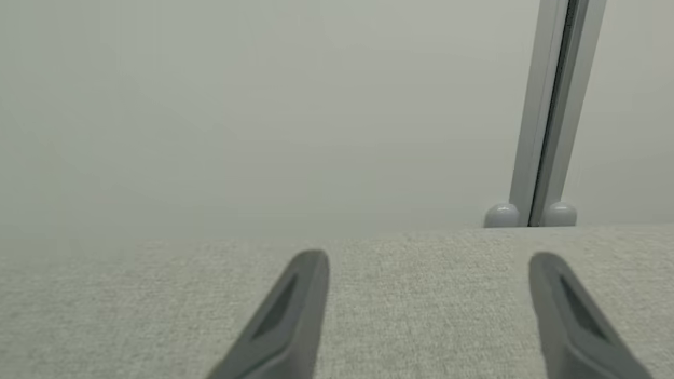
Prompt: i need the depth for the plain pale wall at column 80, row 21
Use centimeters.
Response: 52.3 centimeters

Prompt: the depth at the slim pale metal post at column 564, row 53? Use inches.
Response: 20.9 inches

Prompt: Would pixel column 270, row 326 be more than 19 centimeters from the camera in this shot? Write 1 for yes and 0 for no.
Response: 0

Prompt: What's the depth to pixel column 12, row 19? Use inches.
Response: 20.6 inches

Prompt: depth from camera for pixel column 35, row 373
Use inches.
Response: 7.6 inches

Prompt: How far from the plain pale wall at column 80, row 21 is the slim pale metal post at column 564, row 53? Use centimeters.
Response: 45.7 centimeters

